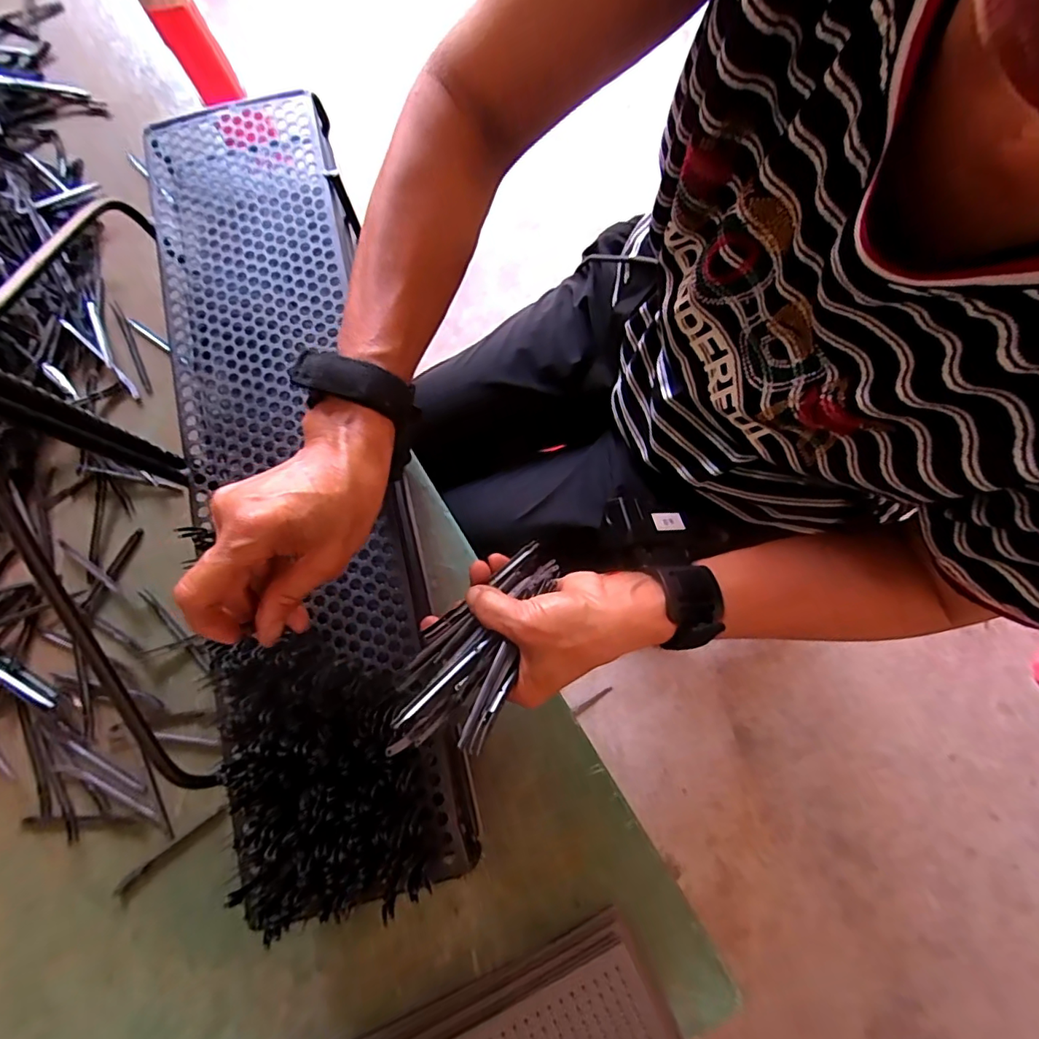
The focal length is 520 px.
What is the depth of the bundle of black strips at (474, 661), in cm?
31.6
